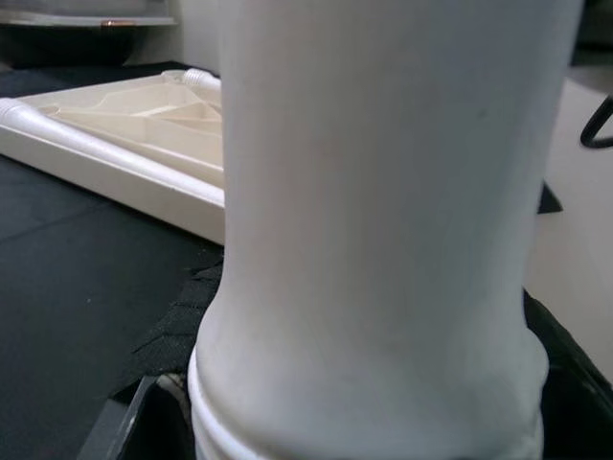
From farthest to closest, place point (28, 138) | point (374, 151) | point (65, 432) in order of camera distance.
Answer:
1. point (28, 138)
2. point (65, 432)
3. point (374, 151)

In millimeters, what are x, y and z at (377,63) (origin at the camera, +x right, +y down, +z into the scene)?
(8, -20, 47)

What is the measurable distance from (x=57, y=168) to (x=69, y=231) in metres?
0.113

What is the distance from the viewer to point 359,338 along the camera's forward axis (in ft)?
0.184

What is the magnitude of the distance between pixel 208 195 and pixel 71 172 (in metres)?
0.161

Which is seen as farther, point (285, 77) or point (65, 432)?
point (65, 432)

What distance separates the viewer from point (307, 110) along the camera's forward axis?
0.166ft

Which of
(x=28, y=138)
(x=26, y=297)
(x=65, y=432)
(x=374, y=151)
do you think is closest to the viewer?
(x=374, y=151)

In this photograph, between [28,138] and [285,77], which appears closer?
[285,77]

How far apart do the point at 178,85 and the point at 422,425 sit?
2.316 ft

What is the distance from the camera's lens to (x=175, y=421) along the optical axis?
63mm

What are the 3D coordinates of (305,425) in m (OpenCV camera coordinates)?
(-0.001, 0.028, 0.054)

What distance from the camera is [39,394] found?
19.5cm

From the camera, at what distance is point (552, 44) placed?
0.051 meters

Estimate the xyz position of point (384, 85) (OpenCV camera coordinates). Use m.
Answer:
(0.009, -0.017, 0.047)

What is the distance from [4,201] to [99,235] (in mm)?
113

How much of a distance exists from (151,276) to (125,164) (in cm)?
13.9

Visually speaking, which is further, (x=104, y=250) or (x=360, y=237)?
(x=104, y=250)

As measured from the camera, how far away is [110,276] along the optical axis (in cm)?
27.0

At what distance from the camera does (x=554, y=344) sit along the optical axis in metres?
0.069

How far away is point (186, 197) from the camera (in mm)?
328

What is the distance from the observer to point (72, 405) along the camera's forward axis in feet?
0.626

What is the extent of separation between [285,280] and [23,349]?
232 mm
